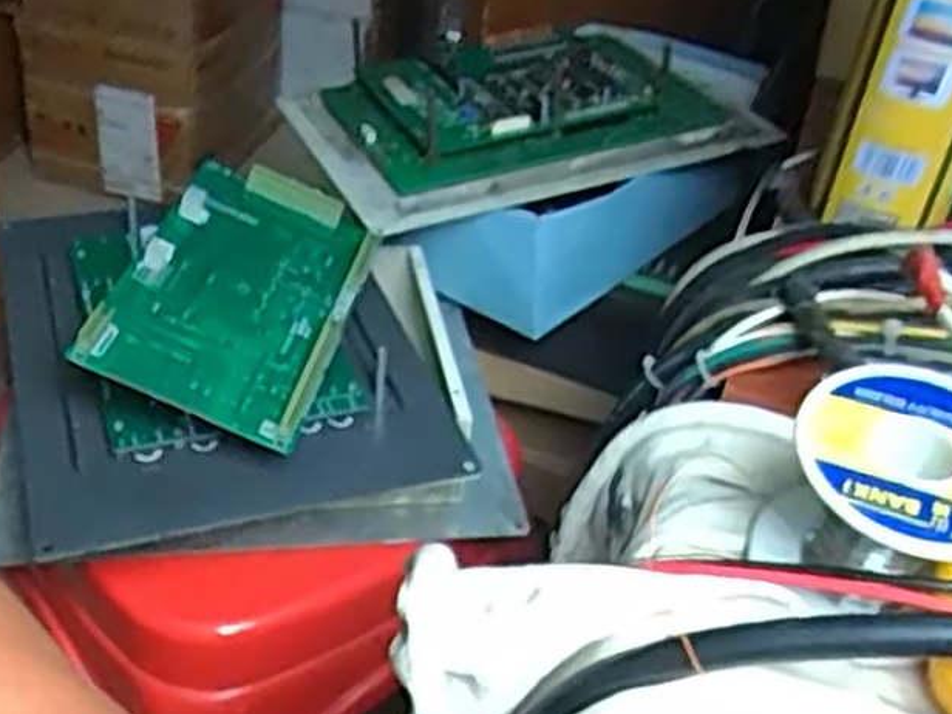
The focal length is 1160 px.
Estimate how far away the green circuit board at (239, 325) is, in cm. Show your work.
Edge pixels: (277, 171), (173, 408)
Real size ≈ 14.4 cm
Size in the image = √((277 − 173)² + (408 − 171)²) = 259 px
Depth = focal length × real size ÷ size in the image = 1160 × 14.4 ÷ 259 = 64.5 cm
